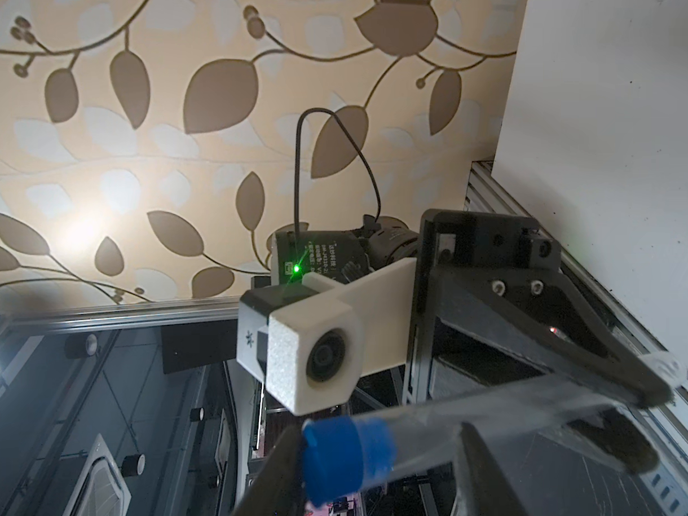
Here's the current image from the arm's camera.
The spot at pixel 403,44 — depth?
59.5 cm

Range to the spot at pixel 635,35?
33.9 cm

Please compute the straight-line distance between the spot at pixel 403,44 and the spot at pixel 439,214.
50.9 cm

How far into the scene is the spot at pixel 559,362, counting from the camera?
12.6 cm

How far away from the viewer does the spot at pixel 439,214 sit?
19.1 cm

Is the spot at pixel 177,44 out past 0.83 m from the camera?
no

